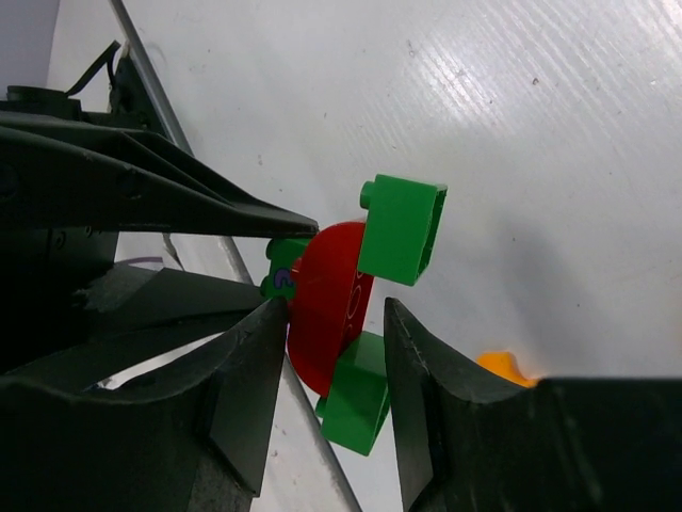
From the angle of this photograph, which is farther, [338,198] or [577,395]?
[338,198]

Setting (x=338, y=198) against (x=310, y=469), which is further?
(x=310, y=469)

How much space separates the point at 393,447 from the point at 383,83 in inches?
9.79

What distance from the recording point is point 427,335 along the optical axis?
0.343 feet

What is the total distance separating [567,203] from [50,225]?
202 millimetres

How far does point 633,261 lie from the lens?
18.3 cm

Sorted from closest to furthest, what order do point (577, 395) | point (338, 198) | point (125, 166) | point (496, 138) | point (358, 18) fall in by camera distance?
point (577, 395) → point (125, 166) → point (496, 138) → point (358, 18) → point (338, 198)

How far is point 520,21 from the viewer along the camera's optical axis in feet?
0.648

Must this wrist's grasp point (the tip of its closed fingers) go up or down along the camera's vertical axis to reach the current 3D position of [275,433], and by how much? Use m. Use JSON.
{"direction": "down", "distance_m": 0.152}

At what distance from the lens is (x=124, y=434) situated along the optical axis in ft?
0.160

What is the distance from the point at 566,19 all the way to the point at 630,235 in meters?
0.100

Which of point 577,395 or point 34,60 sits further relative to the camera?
point 34,60

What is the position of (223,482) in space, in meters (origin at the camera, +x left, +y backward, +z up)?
(0.024, -0.078, -0.043)

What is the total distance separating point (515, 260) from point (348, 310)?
0.118 meters

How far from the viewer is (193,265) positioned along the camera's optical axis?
452mm

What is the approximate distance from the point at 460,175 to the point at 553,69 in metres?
0.066

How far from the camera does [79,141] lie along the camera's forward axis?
0.122m

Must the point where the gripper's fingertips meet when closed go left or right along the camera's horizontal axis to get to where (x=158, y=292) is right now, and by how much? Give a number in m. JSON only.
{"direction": "left", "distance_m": 0.068}

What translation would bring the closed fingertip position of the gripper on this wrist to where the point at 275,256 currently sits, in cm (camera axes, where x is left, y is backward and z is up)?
(2.3, -1.2, 1.7)

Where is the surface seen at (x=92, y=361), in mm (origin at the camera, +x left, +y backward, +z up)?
(75, -121, -31)

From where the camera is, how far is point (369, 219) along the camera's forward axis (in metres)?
0.130

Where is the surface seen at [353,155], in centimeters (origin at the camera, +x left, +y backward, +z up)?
(-0.2, -28.1, 6.6)

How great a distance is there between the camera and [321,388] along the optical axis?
146mm

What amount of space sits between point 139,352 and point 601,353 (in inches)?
7.88

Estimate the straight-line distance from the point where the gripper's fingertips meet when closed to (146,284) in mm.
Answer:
76

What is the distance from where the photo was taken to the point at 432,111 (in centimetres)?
23.7

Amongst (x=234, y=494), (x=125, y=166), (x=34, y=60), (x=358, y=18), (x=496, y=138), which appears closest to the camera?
(x=234, y=494)
